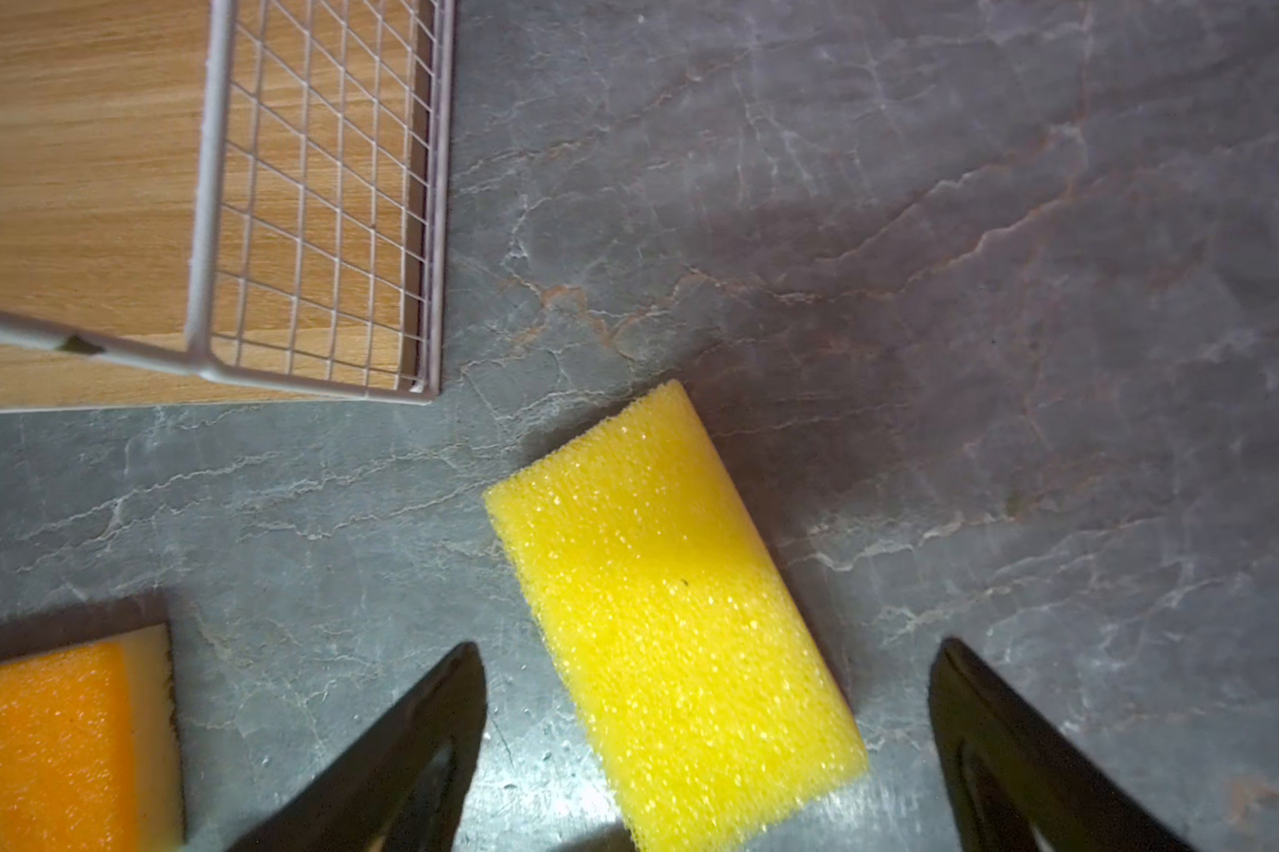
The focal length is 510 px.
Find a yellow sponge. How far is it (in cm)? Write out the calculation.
Location: (689, 664)
Endpoints: (565, 683), (778, 574)
Span in the image = √((778 − 565)² + (683 − 574)²) = 239 px
Actual span ≈ 6.6 cm
Depth = focal length × actual span / span in the image = 510 × 6.6 / 239 = 14.1 cm
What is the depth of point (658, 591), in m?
0.143
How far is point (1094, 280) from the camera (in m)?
0.169
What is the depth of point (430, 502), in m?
0.177
